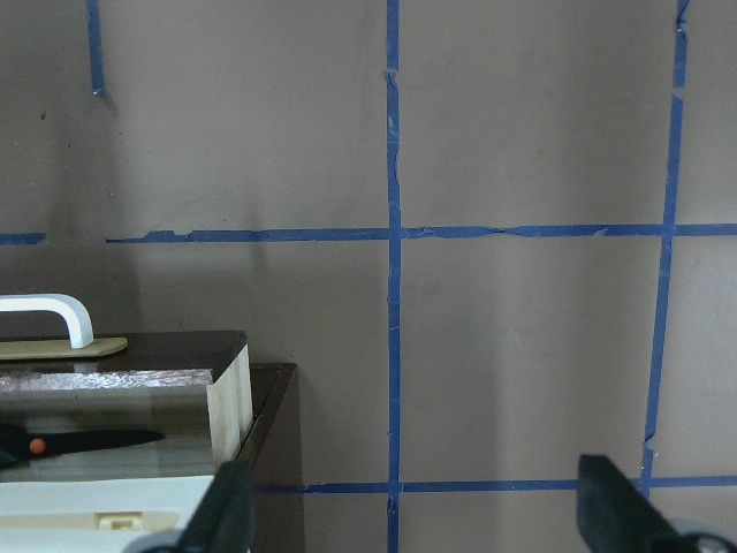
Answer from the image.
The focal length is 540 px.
1. Straight-line distance, pixel (437, 421) to pixel (238, 267) in centimeters?
About 22.8 centimetres.
2. what depth is pixel (238, 267) at
(in centimeters)
About 47.0 centimetres.
3. How far is it from pixel (43, 139) over to pixel (362, 523) in centimeters?
About 44.7 centimetres.
4. I want to know how far pixel (515, 123) is from pixel (384, 186). (in centimeters)
About 12.2 centimetres.
5. Checking: how far is pixel (43, 139) from my camera right now in centimeters?
About 45.0 centimetres.
6. At what distance from the camera does pixel (362, 523) appear in centimeters?
About 51.3 centimetres.
7. Depth estimate for pixel (384, 186), please. (in centimeters)
About 45.8 centimetres.
8. Quick one: depth of pixel (515, 123) in centimeters?
About 45.0 centimetres.
